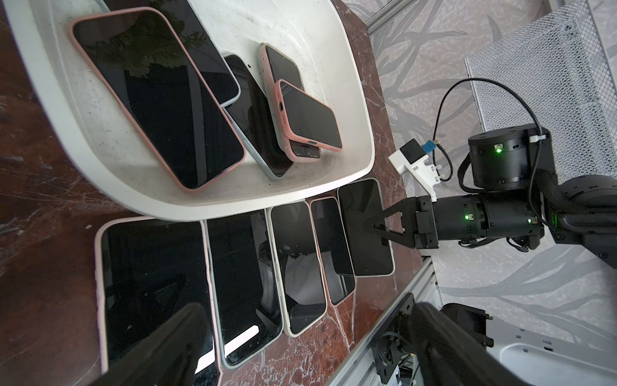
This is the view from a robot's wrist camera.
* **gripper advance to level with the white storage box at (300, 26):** 15 inches
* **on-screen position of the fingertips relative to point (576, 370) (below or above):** above
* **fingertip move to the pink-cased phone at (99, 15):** 6 inches to the left, 5 inches up and 6 inches forward
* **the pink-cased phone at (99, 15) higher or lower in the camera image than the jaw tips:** higher
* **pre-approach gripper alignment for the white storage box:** 0 inches to the left and 6 inches up
